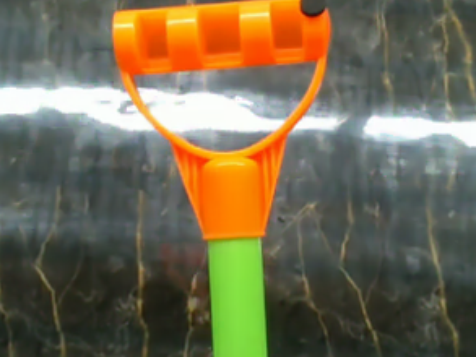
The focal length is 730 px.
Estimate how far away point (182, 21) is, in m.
0.176
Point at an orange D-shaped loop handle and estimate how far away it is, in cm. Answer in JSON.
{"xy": [252, 33], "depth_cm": 17.7}
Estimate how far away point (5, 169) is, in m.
0.366
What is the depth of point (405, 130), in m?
0.390
